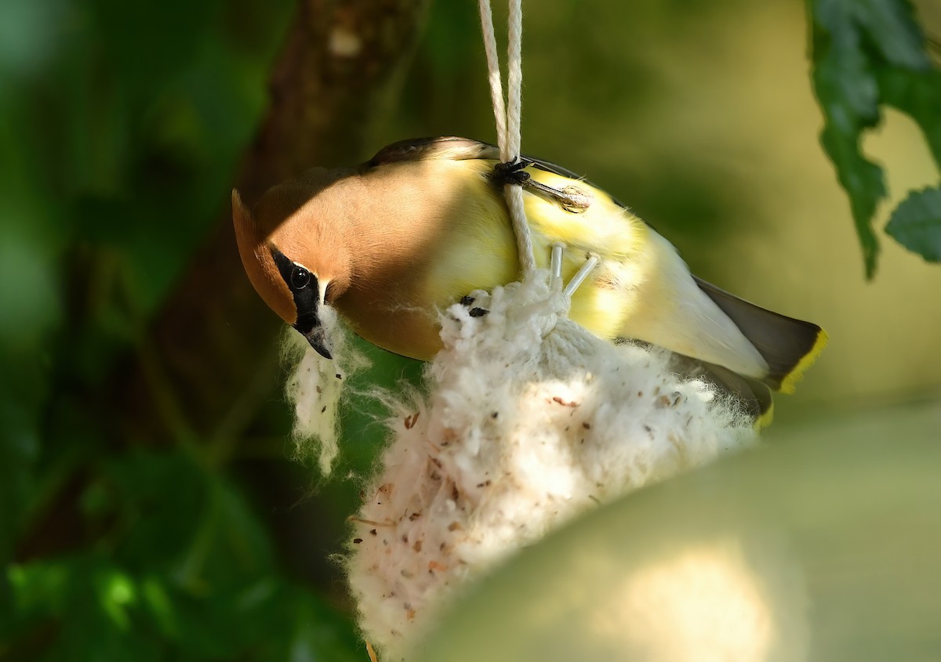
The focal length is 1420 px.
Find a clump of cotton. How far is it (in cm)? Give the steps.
Location: (319, 388)
Opposite edges: (321, 471), (325, 305)
Size in the image = sqrt((325 - 321)^2 + (471 - 305)^2) = 166 px
Real size: about 4.1 cm
Distance = focal length * real size / size in the image = 1420 * 4.1 / 166 = 35.1 cm
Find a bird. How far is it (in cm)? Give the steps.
Location: (467, 244)
Opposite edges: (232, 207), (825, 334)
Size in the image = sqrt((825 - 232)^2 + (334 - 207)^2) = 606 px
Real size: about 15.1 cm
Distance = focal length * real size / size in the image = 1420 * 15.1 / 606 = 35.4 cm
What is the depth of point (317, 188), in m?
0.349
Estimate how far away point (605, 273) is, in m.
0.356
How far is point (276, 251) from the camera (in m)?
0.342
